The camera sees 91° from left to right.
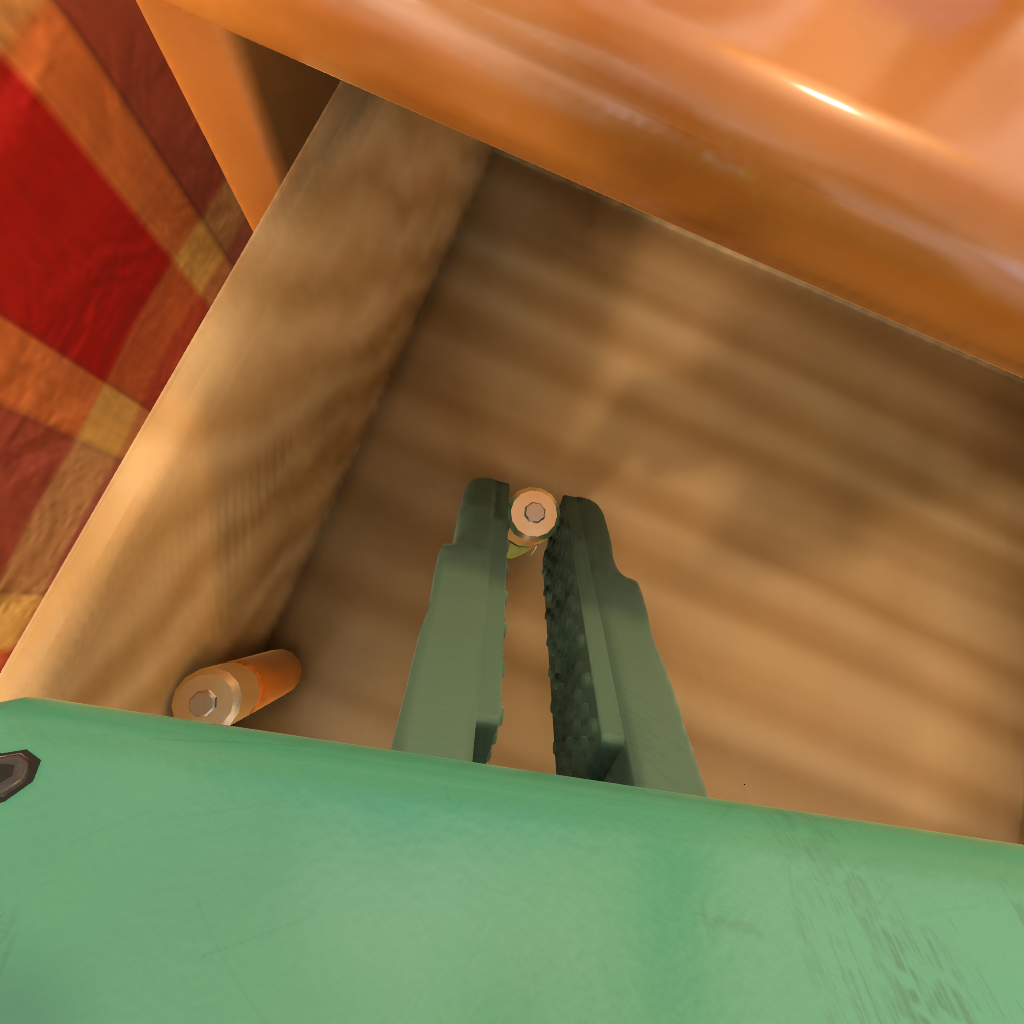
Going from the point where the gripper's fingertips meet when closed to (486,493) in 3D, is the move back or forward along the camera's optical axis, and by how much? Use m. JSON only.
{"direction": "back", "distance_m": 0.030}

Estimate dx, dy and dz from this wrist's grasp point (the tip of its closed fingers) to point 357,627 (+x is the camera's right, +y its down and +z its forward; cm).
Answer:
(-5.4, 4.2, 1.2)

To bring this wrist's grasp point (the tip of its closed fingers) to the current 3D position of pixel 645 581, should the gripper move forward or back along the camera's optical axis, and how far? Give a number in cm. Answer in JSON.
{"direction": "forward", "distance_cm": 2.8}

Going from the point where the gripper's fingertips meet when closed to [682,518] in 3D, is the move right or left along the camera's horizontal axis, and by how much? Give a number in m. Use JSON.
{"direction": "right", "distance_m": 0.058}

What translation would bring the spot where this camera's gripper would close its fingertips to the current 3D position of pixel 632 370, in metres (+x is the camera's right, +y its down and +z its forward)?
(0.042, -0.049, 0.043)

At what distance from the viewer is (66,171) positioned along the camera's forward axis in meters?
0.318

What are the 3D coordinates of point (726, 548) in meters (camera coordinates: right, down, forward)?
(0.078, 0.013, 0.181)

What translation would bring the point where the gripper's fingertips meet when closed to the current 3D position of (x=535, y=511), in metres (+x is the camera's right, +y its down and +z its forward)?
(0.002, 0.005, -0.025)

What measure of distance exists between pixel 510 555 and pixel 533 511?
0.040m

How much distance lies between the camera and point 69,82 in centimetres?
30.1

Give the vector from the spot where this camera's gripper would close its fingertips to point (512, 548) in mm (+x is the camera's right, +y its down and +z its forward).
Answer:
(-4, 16, -5)

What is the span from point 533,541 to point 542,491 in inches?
0.50

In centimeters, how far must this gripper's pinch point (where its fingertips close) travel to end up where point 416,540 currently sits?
4.4

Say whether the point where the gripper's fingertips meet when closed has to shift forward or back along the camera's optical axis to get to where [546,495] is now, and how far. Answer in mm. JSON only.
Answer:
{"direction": "back", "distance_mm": 22}

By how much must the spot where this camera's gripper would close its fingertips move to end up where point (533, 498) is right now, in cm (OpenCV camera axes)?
(0.1, 0.2, -2.3)

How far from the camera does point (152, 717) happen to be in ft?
0.145

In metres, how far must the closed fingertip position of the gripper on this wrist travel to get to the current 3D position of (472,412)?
0.047

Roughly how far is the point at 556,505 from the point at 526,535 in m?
0.011

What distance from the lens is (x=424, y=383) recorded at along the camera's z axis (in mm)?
176

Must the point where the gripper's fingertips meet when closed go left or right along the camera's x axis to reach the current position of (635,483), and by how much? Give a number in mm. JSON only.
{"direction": "right", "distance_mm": 41}
